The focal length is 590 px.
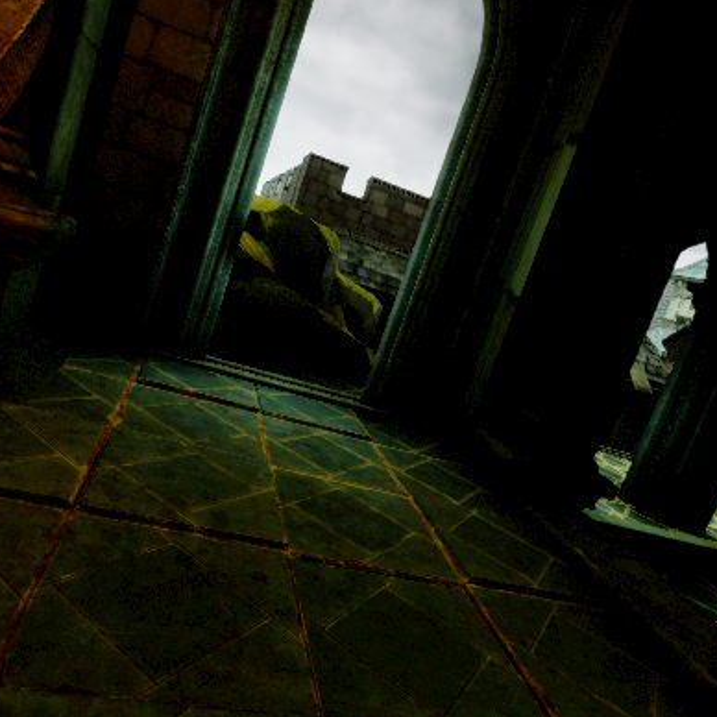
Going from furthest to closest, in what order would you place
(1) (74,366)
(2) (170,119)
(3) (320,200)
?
(3) (320,200) > (2) (170,119) > (1) (74,366)

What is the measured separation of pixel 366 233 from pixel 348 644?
58.9 feet

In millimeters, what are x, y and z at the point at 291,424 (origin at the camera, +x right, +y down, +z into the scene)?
(-611, 579, 5273)

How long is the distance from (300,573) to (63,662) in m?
1.26

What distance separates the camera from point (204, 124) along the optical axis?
5392mm

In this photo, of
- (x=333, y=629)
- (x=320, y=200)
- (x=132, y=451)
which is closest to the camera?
(x=333, y=629)

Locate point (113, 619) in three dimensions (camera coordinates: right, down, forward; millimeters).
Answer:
(-935, 992, 2261)

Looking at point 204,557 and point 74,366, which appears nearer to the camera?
point 204,557

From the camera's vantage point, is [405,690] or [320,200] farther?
[320,200]

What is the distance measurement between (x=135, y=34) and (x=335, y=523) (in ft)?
14.4

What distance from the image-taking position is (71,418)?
3.75m

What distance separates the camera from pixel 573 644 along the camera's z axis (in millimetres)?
3254

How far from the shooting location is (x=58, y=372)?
457 cm

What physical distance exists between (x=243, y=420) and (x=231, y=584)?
2.31m

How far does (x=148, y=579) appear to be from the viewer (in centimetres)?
256

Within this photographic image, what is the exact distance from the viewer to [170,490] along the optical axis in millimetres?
3302

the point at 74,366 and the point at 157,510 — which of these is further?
the point at 74,366

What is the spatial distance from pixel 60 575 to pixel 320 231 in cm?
998

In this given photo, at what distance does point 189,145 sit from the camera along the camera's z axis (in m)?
5.24

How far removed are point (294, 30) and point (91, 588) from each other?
16.8 ft

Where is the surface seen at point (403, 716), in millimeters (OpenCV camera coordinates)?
(172, 1392, 2336)

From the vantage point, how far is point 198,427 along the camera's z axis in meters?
4.44

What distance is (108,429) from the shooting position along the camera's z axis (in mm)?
3825
